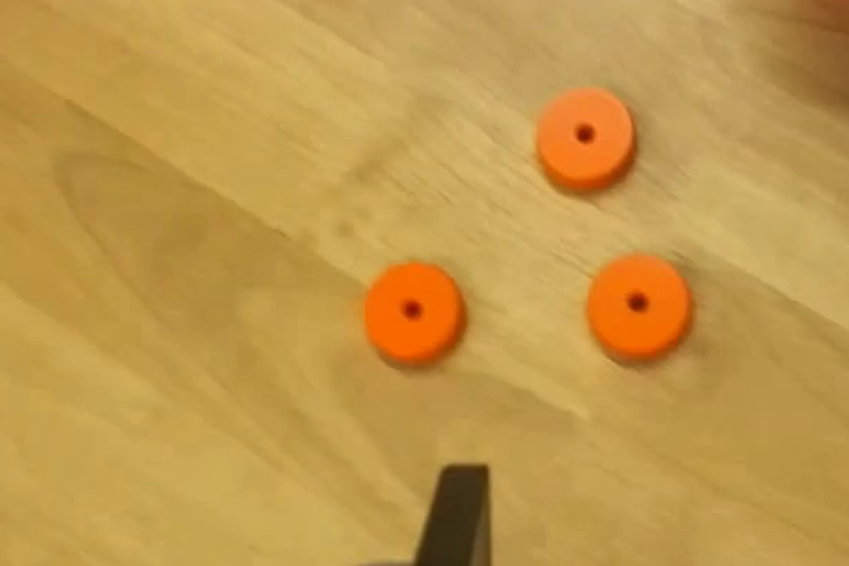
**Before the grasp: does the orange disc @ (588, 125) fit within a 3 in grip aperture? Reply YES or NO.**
YES

